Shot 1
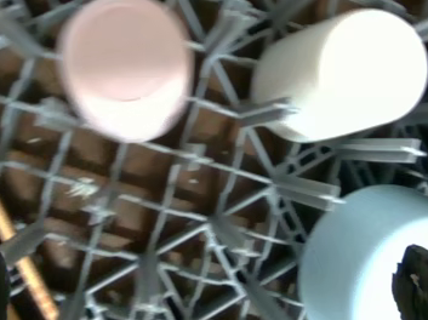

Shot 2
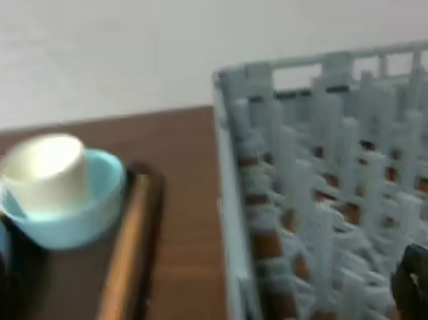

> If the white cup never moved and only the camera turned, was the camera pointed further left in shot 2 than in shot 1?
no
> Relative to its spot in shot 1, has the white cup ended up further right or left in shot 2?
left
